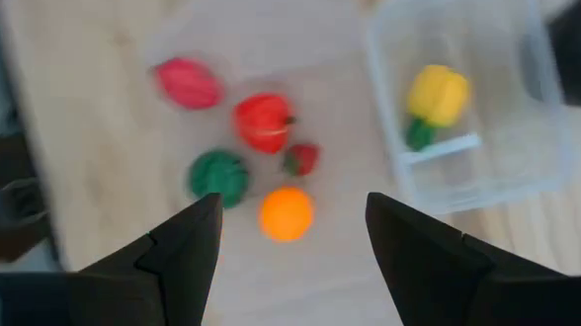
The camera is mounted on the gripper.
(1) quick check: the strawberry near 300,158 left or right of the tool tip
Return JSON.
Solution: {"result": "right"}
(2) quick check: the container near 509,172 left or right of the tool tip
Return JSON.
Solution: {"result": "right"}
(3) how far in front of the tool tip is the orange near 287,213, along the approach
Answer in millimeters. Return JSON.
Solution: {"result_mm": 172}
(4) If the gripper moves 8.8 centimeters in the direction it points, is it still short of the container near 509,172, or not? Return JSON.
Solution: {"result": true}
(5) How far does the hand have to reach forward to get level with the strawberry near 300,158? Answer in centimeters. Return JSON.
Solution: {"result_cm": 19.9}
